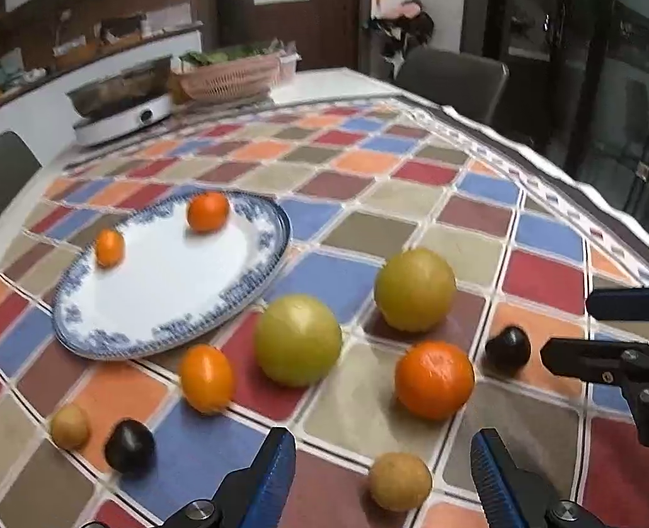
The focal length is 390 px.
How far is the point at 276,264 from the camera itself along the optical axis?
0.276m

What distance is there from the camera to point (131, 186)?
48.9cm

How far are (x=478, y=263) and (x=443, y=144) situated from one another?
292mm

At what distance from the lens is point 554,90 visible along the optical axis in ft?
4.397

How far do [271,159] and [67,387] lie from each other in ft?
1.188

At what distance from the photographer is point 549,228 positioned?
0.333m

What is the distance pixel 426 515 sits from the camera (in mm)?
141

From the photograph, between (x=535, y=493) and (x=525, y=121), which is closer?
(x=535, y=493)

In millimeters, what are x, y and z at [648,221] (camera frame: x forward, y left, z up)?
(1002, -1104, 212)

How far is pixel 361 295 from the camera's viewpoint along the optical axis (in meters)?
0.264

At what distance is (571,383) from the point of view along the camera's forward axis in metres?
0.189

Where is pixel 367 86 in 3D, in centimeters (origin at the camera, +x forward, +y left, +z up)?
(88.9, -8.9, 44.3)

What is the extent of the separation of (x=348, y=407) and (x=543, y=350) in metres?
0.104

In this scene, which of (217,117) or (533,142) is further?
(533,142)

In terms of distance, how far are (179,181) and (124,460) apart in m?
0.381

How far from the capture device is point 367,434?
17.9cm

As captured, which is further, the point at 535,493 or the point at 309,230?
the point at 309,230

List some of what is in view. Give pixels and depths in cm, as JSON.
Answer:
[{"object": "blue-rimmed white plate", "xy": [73, 313], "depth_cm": 26.6}, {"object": "small tan round fruit", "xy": [401, 482], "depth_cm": 13.7}, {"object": "small orange", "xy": [206, 380], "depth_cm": 18.5}]
